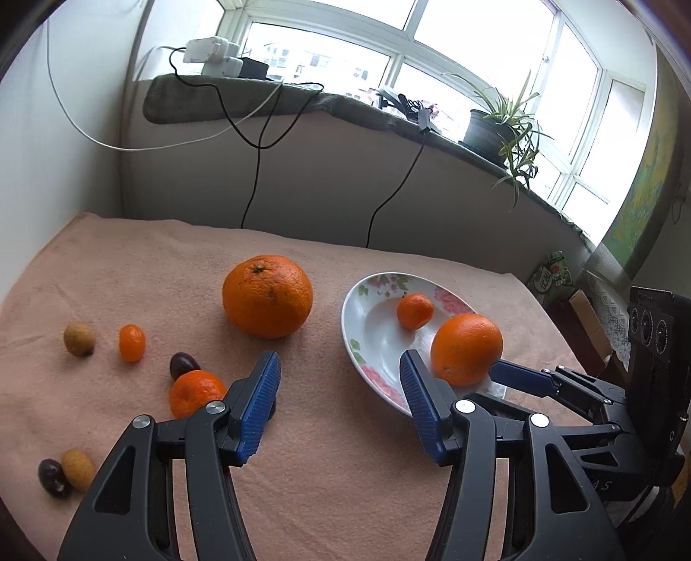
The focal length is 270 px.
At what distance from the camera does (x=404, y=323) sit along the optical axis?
0.26 metres

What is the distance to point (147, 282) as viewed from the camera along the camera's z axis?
20.7 centimetres

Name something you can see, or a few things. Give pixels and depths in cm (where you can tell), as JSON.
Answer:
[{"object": "mandarin", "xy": [194, 392], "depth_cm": 12.9}, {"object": "kumquat", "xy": [131, 342], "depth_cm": 14.5}, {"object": "tan fruit", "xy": [78, 339]}, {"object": "dark fruit", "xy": [184, 365], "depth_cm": 15.3}, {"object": "peach cloth", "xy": [345, 474], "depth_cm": 14.3}]

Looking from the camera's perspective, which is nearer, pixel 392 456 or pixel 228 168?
pixel 392 456

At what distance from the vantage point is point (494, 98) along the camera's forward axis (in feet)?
3.23

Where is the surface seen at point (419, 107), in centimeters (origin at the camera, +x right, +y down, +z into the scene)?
(17.7, -40.6, 48.1)

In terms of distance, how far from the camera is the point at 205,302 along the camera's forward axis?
21.8 centimetres

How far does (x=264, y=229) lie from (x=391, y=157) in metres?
0.26

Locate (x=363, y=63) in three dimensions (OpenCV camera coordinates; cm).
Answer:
(10.3, -100.4, 87.9)

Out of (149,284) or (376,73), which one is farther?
(376,73)

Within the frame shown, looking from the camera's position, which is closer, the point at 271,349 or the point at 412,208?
the point at 271,349

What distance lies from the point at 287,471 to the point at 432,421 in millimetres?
115

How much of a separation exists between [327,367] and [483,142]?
61.4 cm

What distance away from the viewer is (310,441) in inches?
6.20

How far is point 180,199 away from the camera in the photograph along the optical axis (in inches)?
15.46

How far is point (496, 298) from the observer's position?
0.40 meters

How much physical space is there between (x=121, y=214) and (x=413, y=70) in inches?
50.07

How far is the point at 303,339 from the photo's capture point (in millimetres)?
223
